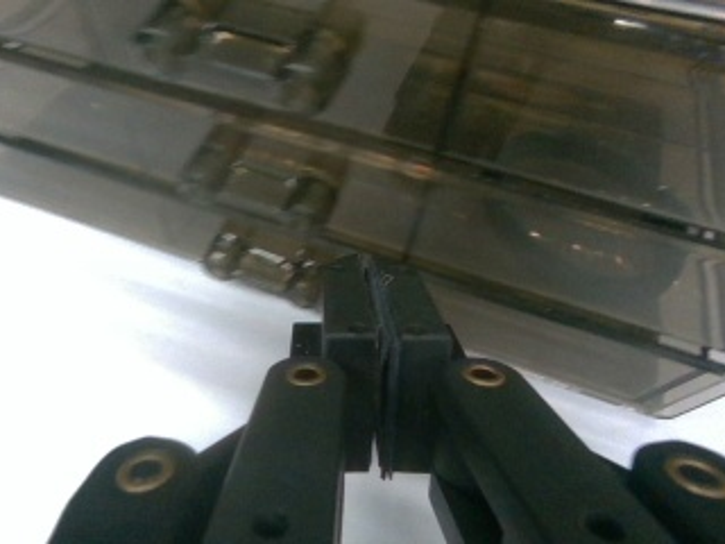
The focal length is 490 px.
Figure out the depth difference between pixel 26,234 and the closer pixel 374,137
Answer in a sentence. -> The camera's distance to pixel 26,234 is greater than its distance to pixel 374,137 by 2.4 in.
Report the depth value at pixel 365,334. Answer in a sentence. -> Along the camera's viewing axis, pixel 365,334 is 3.0 in out.
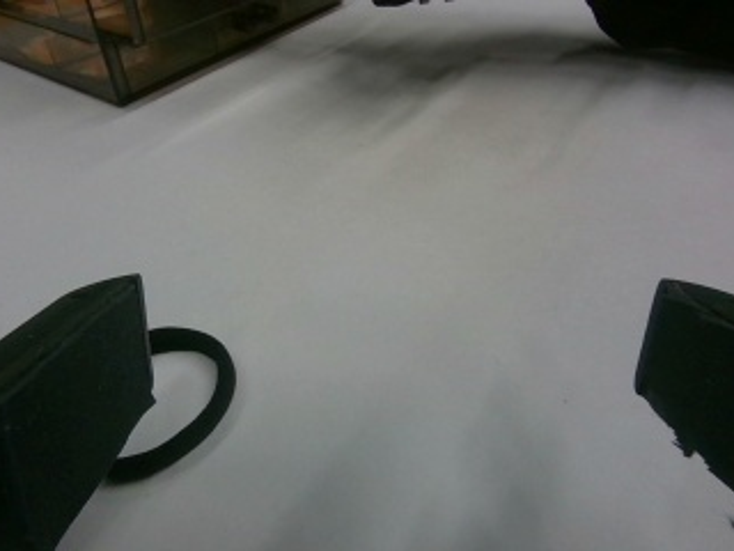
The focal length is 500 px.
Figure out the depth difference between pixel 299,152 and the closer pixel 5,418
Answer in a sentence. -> The camera's distance to pixel 299,152 is greater than its distance to pixel 5,418 by 7.8 in.
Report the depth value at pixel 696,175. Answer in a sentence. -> Along the camera's viewing axis, pixel 696,175 is 9.9 in out.
